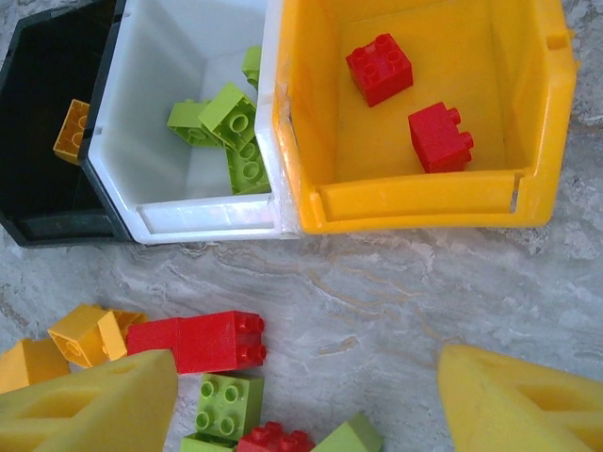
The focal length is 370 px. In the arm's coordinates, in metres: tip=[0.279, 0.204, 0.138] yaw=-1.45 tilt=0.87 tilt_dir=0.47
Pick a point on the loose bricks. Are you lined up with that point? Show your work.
Loose bricks: pixel (207, 341)
Spot straight below the gripper: (391, 362)
Error right in the image ≈ -0.095 m
Error up in the image ≈ 0.014 m
Image right, in the arm's axes = (cos(yaw), sin(yaw)) = (cos(-1.45), sin(-1.45)) = (0.121, -0.993)
Image up, in the arm's axes = (-sin(yaw), cos(yaw)) = (0.993, 0.121)
Move = error right · image right + error up · image up = -0.095 · (0.121, -0.993) + 0.014 · (0.993, 0.121) = (0.002, 0.096) m
Target = tip + move = (0.279, 0.204) + (0.002, 0.096) = (0.281, 0.300) m
Distance to move = √(0.002² + 0.096²) = 0.096 m
Lined up (within 0.02 m)? 0.096 ≥ 0.02, so no
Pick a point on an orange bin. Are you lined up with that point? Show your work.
Orange bin: pixel (415, 200)
Spot straight below the gripper: (391, 362)
Error right in the image ≈ 0.027 m
Error up in the image ≈ 0.074 m
Image right, in the arm's axes = (cos(yaw), sin(yaw)) = (cos(-1.45), sin(-1.45)) = (0.121, -0.993)
Image up, in the arm's axes = (-sin(yaw), cos(yaw)) = (0.993, 0.121)
Move = error right · image right + error up · image up = 0.027 · (0.121, -0.993) + 0.074 · (0.993, 0.121) = (0.077, -0.018) m
Target = tip + move = (0.279, 0.204) + (0.077, -0.018) = (0.356, 0.186) m
Distance to move = √(0.077² + (-0.018)²) = 0.079 m
Lined up (within 0.02 m)? 0.079 ≥ 0.02, so no
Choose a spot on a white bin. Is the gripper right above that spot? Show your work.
White bin: pixel (203, 218)
Spot straight below the gripper: (391, 362)
Error right in the image ≈ -0.097 m
Error up in the image ≈ 0.084 m
Image right, in the arm's axes = (cos(yaw), sin(yaw)) = (cos(-1.45), sin(-1.45)) = (0.121, -0.993)
Image up, in the arm's axes = (-sin(yaw), cos(yaw)) = (0.993, 0.121)
Move = error right · image right + error up · image up = -0.097 · (0.121, -0.993) + 0.084 · (0.993, 0.121) = (0.072, 0.106) m
Target = tip + move = (0.279, 0.204) + (0.072, 0.106) = (0.351, 0.310) m
Distance to move = √(0.072² + 0.106²) = 0.128 m
Lined up (within 0.02 m)? 0.128 ≥ 0.02, so no
